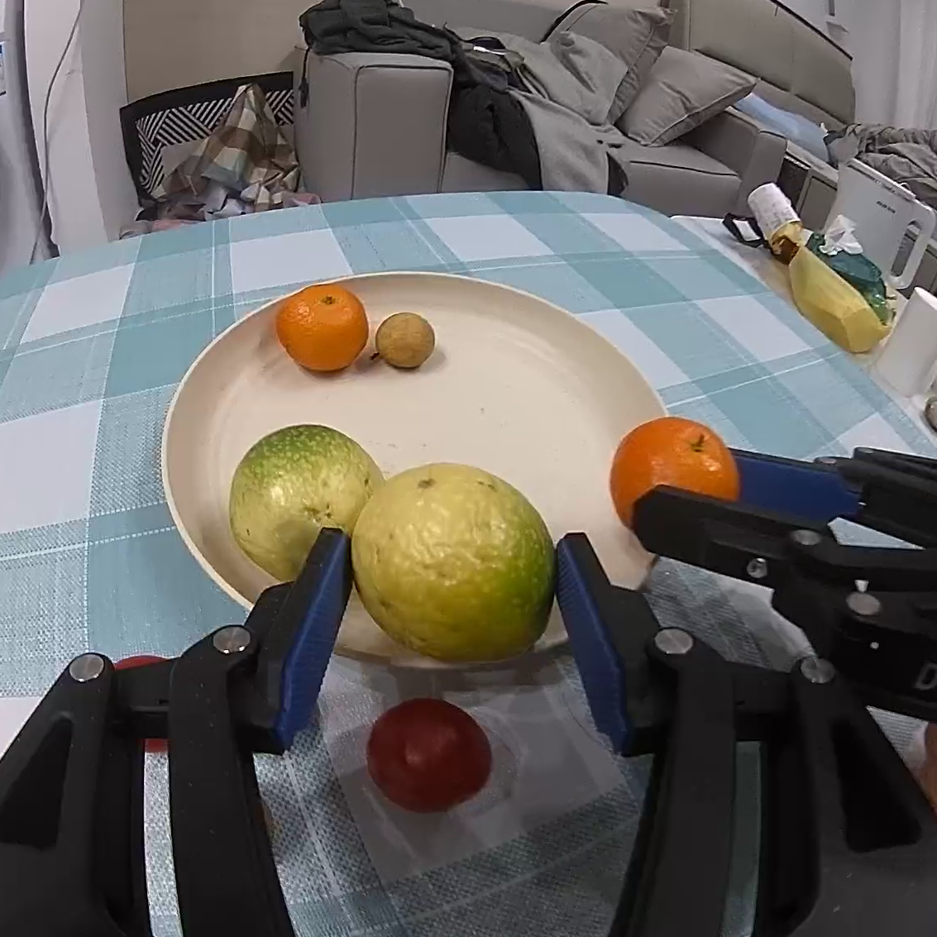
If a grayscale depth render shows close things white and distant things black, which would be blacker, the green-yellow fruit at (301, 499) or the tangerine at (322, 328)?
the tangerine

If someone wrongly assumed the tangerine at (322, 328) and the red fruit at (427, 753) were equally far from the camera, would they underestimate or overestimate how big the tangerine at (322, 328) is compared with the red fruit at (427, 753)?
underestimate

